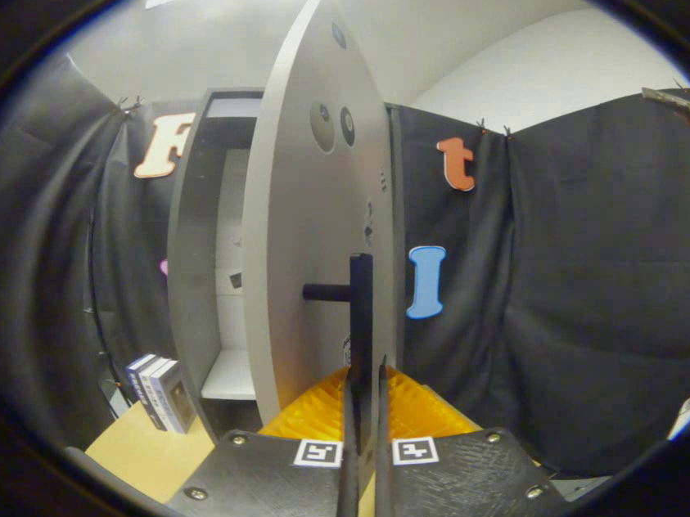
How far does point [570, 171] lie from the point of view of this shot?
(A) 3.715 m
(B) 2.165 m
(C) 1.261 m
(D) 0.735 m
D

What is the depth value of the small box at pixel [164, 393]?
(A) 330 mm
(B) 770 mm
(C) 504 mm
C

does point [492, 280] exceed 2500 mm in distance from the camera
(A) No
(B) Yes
A

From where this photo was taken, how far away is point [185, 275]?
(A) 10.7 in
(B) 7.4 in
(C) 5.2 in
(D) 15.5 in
D

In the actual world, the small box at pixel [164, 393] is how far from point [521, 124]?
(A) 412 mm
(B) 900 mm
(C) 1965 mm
C

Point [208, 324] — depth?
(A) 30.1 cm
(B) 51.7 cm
B

